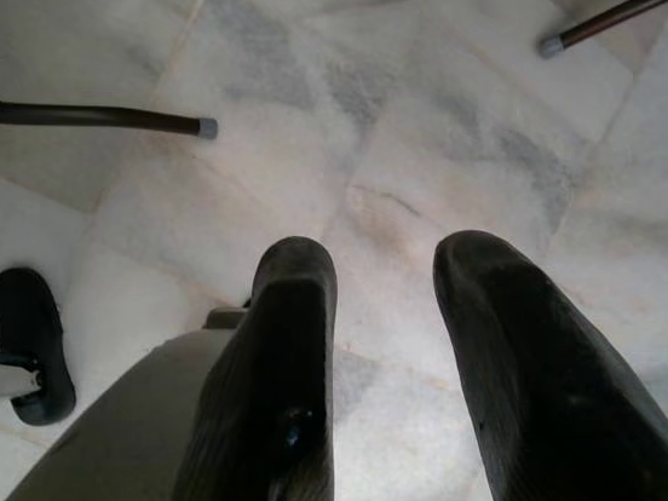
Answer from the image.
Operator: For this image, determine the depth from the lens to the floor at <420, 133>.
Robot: Roughly 644 millimeters.
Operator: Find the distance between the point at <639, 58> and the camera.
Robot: Depth: 688 millimeters.
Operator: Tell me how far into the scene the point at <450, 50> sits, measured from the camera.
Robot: About 652 millimeters.
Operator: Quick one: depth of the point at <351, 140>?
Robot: The camera is 632 millimeters from the point at <351, 140>.
